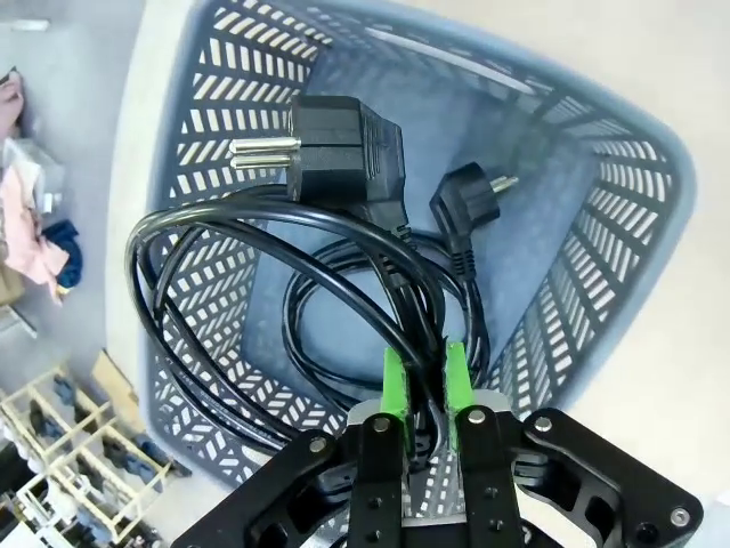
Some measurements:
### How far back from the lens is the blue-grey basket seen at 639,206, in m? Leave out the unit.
0.149

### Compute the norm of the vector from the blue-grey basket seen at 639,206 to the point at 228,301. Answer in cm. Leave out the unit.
28.1

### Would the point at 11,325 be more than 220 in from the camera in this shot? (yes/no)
No.

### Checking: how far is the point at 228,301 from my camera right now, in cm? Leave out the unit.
31.1

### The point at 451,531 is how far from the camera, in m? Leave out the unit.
0.074

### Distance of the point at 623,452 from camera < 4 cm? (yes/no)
No.

